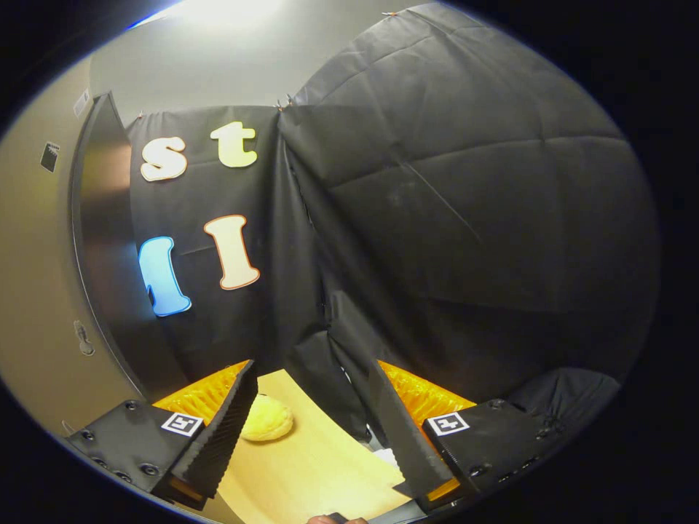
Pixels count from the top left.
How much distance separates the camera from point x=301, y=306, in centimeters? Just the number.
95.5

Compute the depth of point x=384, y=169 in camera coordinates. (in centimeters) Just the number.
57.4

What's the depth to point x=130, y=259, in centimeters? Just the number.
35.8

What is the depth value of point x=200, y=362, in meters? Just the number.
0.678

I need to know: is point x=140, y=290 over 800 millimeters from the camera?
No

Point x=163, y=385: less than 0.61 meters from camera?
Yes

